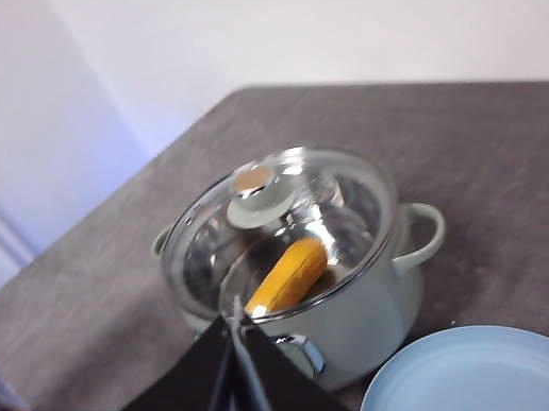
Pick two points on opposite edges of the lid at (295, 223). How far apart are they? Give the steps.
Physical span ≈ 22.9 cm
Edge pixels: (178, 299), (380, 170)
Span in pixels = √((380 − 178)² + (299 − 170)²) = 240 px
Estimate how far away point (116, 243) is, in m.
0.83
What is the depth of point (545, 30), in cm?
64.8
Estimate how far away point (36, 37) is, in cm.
139.8
